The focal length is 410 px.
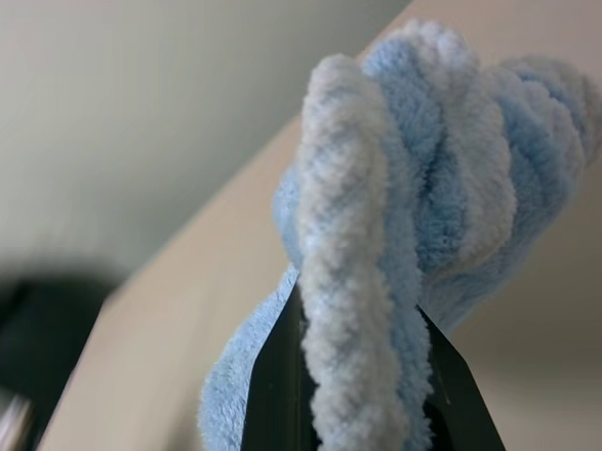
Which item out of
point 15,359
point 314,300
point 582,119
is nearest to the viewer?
point 314,300

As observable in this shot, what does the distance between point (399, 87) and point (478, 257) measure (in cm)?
3.4

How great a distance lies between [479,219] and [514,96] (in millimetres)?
36

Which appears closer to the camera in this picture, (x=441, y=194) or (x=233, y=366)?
(x=441, y=194)

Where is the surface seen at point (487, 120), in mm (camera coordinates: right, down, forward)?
(34, -19, 74)

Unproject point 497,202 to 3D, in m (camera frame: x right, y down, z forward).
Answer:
(0.035, -0.004, 0.072)

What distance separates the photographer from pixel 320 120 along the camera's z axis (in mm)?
61

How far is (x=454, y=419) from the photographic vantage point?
5.9 centimetres

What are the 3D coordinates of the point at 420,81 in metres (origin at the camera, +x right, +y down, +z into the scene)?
(0.021, -0.025, 0.071)

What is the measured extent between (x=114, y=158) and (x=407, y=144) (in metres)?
0.824

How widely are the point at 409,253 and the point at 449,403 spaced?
0.077ft

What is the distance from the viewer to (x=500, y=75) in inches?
3.59

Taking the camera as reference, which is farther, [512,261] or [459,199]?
[512,261]

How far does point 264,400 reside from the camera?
60mm

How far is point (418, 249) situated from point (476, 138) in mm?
22

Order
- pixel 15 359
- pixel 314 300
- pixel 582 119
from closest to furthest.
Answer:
pixel 314 300
pixel 582 119
pixel 15 359

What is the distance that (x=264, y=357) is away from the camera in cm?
6.6

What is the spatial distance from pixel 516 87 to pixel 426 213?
0.043 meters

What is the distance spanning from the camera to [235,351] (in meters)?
0.117

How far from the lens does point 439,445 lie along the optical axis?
0.059 metres

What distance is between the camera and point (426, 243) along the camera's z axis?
0.073 m

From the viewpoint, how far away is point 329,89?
0.063 meters

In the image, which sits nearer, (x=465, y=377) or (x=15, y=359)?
(x=465, y=377)
